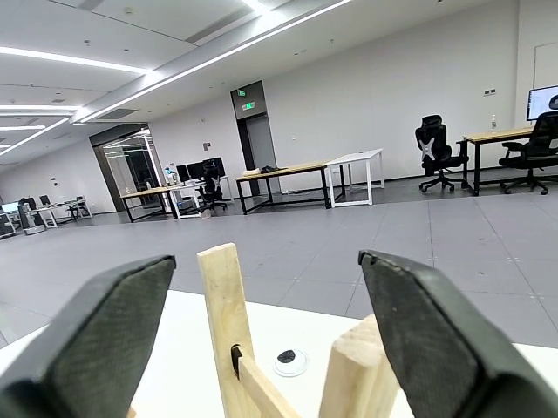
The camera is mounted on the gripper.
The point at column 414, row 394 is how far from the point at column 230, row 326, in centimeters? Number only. 15.9
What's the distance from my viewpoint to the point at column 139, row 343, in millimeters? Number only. 75
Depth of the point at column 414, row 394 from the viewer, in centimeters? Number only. 6.9
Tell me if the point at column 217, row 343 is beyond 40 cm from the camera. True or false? False
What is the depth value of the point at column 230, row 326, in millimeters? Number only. 208
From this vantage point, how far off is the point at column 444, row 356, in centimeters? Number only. 6.0
